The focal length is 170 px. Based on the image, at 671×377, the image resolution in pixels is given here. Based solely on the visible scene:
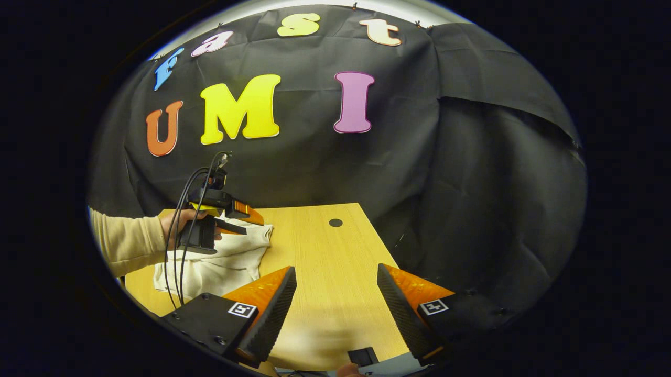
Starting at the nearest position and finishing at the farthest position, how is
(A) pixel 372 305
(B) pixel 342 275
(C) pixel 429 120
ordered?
(A) pixel 372 305 < (B) pixel 342 275 < (C) pixel 429 120

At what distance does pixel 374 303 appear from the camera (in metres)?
0.331

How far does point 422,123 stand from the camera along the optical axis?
68.9cm

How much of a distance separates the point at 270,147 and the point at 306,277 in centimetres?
57.6

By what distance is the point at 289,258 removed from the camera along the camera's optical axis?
48.5 centimetres

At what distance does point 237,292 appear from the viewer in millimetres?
83

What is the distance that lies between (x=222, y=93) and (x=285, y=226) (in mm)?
722

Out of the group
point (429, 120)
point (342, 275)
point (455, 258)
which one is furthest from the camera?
point (429, 120)

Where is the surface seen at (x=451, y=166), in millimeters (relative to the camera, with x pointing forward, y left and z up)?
(624, -516, 136)

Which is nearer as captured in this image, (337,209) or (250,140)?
(250,140)

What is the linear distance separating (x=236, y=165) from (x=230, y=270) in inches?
19.76

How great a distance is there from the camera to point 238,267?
0.400m

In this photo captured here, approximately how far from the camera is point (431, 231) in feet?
2.423

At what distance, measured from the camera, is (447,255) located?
23.49 inches

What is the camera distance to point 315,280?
0.408 metres

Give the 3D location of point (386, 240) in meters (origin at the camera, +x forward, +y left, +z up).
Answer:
(1.039, -0.329, -0.353)

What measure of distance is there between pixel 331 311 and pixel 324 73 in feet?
3.041

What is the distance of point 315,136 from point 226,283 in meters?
0.693

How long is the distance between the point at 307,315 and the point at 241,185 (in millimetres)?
666

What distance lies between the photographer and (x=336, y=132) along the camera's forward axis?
68.1 centimetres

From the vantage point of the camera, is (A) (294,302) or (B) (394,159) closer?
(A) (294,302)

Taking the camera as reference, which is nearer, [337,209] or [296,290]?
[296,290]

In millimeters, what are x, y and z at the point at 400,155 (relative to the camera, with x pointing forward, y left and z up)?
(782, -321, 216)
